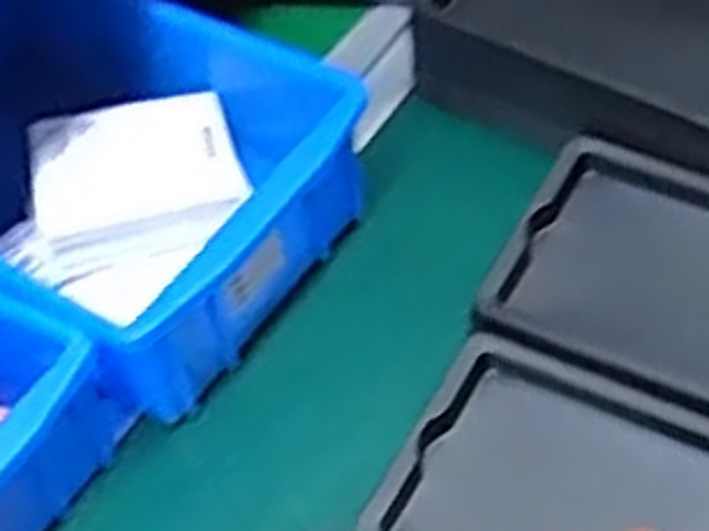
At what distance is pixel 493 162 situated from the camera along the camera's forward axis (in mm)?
533

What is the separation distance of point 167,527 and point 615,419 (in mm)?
156

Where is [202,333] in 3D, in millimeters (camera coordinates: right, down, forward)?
(-51, 23, 466)

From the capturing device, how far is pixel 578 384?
0.459 meters

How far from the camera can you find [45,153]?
516mm

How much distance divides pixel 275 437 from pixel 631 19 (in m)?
0.220

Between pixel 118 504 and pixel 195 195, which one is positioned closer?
pixel 118 504

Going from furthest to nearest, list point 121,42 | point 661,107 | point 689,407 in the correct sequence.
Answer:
point 121,42, point 661,107, point 689,407

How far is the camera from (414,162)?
54.3cm

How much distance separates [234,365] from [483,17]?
172 millimetres

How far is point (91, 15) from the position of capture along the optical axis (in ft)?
1.804

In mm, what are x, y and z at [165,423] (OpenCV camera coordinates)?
(-64, 55, 475)

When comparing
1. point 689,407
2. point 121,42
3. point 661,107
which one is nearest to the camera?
point 689,407

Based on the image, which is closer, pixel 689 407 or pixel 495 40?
pixel 689 407

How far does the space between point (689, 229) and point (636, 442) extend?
8.5 cm

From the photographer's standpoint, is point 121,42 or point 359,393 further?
point 121,42

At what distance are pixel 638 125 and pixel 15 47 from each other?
9.48 inches

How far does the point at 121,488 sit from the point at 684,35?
276mm

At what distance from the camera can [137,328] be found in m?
0.432

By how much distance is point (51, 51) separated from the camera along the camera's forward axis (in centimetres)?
55.0

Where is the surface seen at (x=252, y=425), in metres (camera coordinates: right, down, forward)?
(-0.035, 0.057, 0.478)

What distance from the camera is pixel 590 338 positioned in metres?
0.458

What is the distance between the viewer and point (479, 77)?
0.540 meters
